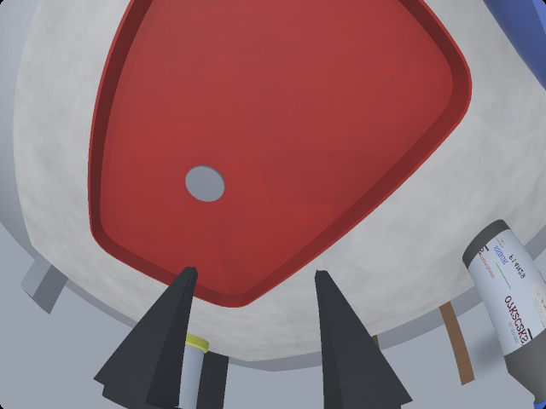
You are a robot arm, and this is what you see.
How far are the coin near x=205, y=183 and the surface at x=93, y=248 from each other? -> about 17.8 cm
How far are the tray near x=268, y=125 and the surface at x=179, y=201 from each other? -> about 6.9 cm
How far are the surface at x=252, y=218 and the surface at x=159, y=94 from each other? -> about 8.6 cm
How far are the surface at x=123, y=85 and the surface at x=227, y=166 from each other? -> about 7.1 cm
